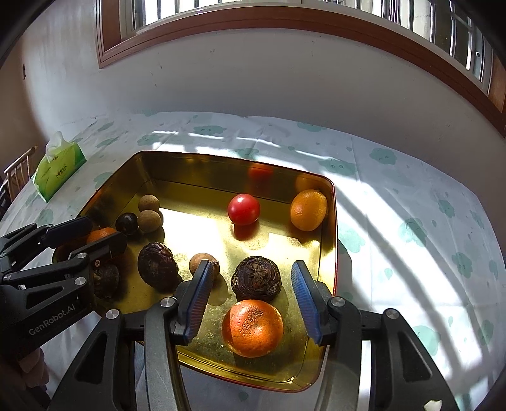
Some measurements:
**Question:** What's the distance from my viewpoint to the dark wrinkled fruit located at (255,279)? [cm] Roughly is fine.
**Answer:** 13

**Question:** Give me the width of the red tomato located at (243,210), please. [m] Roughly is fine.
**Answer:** 0.03

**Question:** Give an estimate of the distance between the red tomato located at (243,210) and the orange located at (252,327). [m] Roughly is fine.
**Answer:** 0.10

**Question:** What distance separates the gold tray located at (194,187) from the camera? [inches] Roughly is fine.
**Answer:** 9

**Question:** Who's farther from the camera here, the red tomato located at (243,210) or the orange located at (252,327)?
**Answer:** red tomato

